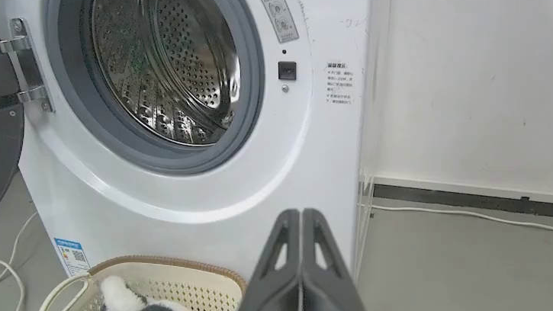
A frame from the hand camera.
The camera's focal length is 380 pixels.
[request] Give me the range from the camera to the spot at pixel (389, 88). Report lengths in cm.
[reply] 94.0
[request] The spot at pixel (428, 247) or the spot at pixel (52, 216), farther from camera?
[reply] spot at pixel (428, 247)
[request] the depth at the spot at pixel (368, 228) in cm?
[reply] 95.9
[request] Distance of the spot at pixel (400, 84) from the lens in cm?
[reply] 93.1
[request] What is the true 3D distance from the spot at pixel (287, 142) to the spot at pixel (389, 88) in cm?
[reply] 52.8
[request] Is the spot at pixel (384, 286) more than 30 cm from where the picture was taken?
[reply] yes
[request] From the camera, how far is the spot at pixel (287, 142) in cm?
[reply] 50.7
